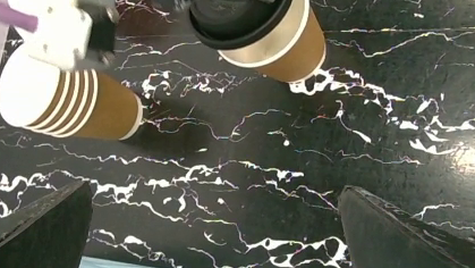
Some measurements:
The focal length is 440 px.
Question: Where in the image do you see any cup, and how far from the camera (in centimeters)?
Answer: (296, 51), 36.2cm

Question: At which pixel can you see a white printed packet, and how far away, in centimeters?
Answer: There isn't a white printed packet in this view.

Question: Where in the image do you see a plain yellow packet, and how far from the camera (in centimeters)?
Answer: I don't see the plain yellow packet anywhere in the frame.

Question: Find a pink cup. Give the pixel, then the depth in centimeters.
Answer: I can't spot any pink cup.

